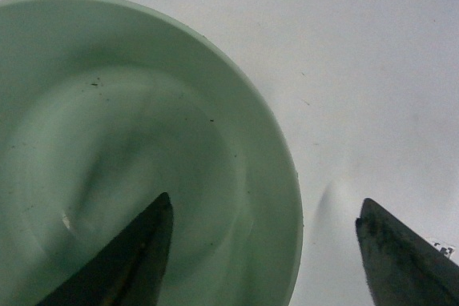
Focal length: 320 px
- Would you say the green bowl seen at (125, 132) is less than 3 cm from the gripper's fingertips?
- No
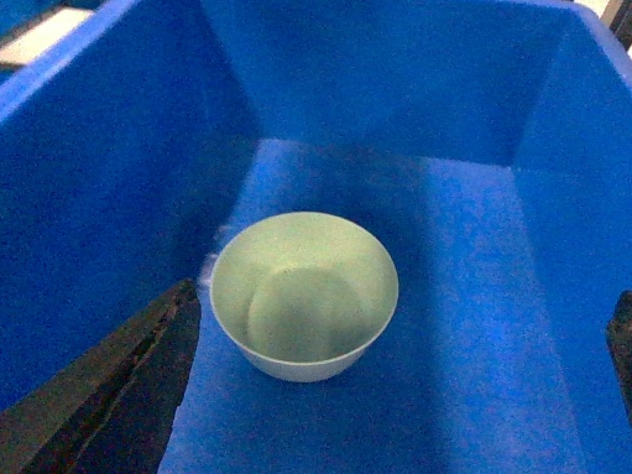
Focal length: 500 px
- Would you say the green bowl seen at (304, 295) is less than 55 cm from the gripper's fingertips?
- Yes
